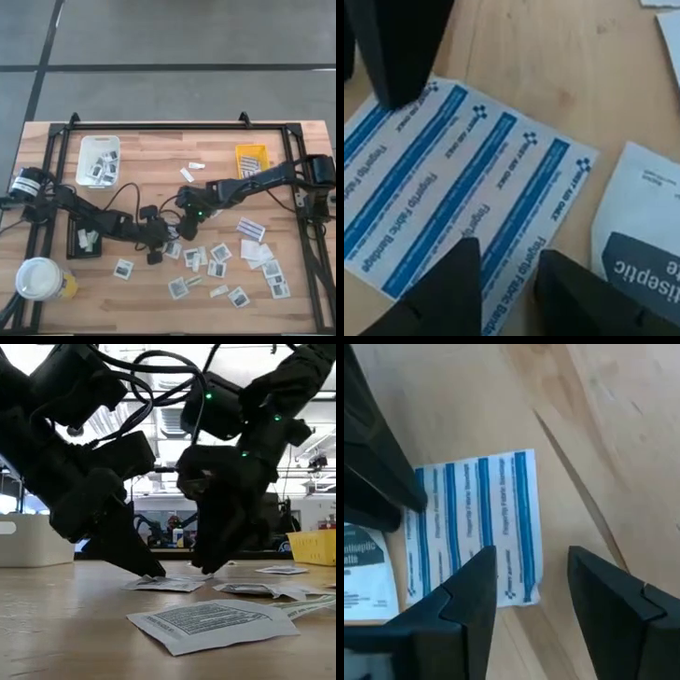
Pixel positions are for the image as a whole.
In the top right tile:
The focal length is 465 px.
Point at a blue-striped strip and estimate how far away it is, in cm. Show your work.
Position in the image: (434, 184)
Edge pixels: (374, 287), (488, 95)
Span in the image = √((488 − 374)² + (287 − 95)²) = 223 px
Real span ≈ 6.4 cm
Distance from the camera = focal length × real span ÷ span in the image = 465 × 6.4 ÷ 223 = 13.3 cm
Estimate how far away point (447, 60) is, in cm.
14.2
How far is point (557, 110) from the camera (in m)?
0.14
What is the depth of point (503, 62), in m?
0.14
